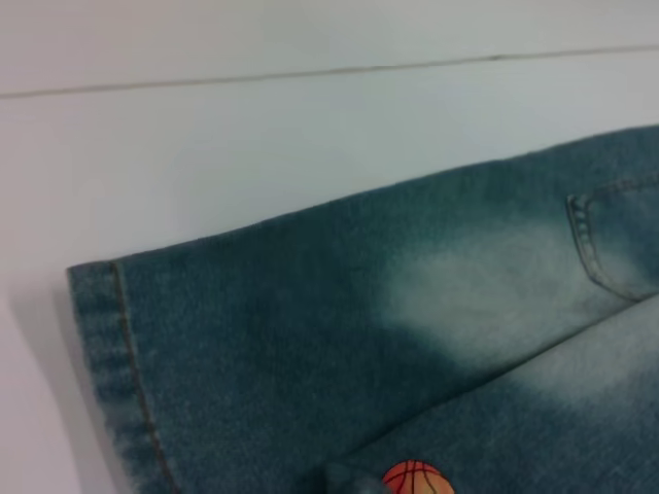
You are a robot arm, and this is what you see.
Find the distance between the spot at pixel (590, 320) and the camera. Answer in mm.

299 mm

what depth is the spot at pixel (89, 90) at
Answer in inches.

12.5 in

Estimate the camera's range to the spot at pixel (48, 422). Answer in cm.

20.4 cm

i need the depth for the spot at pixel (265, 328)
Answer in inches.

9.7 in

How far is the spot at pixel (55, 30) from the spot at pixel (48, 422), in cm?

22.9 cm

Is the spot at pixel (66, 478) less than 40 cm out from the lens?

yes

